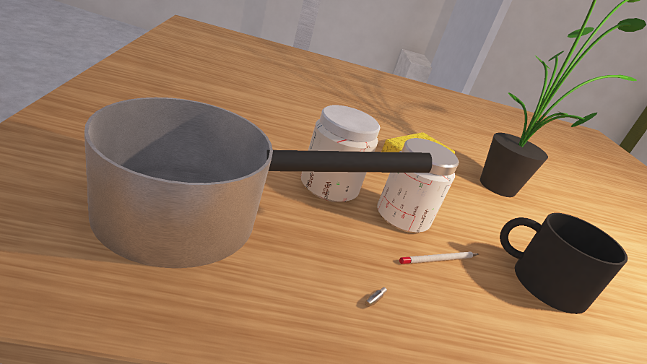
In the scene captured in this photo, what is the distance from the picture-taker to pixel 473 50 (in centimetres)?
201.0

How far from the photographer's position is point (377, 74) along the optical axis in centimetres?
116.1

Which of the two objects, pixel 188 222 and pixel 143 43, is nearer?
pixel 188 222

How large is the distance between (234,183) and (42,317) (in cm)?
17.3

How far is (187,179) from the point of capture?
50.9cm

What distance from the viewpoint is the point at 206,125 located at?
494 millimetres

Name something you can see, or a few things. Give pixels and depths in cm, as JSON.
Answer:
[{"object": "pen", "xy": [436, 257], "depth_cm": 50.6}, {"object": "pot", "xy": [193, 154], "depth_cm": 51.2}, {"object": "plug", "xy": [375, 297], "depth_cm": 41.8}, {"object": "jar", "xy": [341, 136], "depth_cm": 51.2}]

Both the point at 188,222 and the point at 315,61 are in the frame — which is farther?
the point at 315,61

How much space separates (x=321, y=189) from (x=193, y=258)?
202 mm

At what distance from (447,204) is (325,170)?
275 millimetres

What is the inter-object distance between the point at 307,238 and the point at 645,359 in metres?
0.388

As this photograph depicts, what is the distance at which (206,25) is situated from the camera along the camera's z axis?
1119 mm

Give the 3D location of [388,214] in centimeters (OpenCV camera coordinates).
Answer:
(8.2, 4.1, 54.3)

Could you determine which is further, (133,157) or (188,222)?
(133,157)

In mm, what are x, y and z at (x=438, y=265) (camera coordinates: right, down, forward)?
(136, 98, 506)

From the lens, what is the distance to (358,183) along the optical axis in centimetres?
55.6

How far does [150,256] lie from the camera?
15.03 inches

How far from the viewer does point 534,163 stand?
0.672 m
